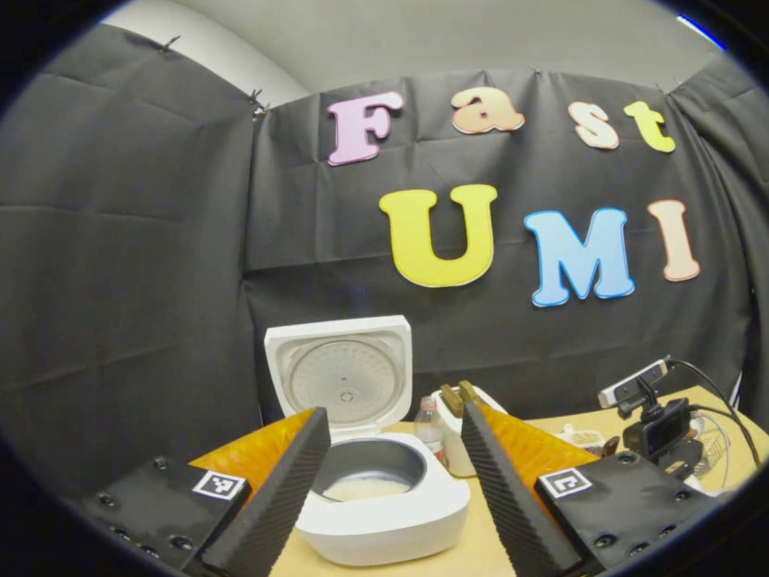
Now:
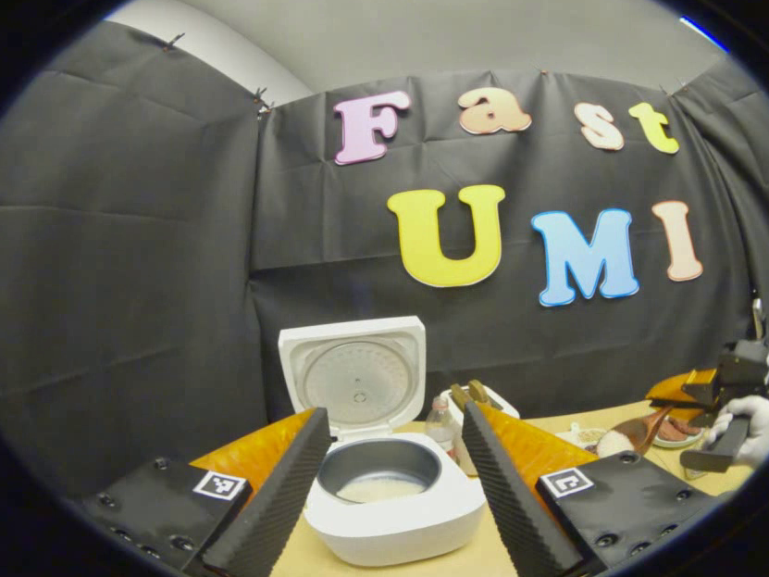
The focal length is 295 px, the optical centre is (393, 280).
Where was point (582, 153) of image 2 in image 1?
[576, 152]
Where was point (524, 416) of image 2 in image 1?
[519, 417]
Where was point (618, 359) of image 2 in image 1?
[613, 360]
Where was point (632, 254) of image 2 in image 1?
[627, 253]
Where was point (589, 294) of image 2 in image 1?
[583, 294]
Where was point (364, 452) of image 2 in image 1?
[351, 451]
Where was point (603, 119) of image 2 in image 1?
[598, 118]
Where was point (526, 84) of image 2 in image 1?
[519, 84]
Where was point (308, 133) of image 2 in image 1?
[302, 134]
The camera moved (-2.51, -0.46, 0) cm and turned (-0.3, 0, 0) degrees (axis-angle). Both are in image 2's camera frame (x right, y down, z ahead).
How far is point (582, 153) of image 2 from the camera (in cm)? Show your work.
Match in image 1: (576, 152)
Lens distortion: too large to triangulate
Depth by eye: about 75.2 cm
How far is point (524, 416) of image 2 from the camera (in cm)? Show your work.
Match in image 1: (519, 417)
Lens distortion: too large to triangulate
Depth by eye: about 81.1 cm
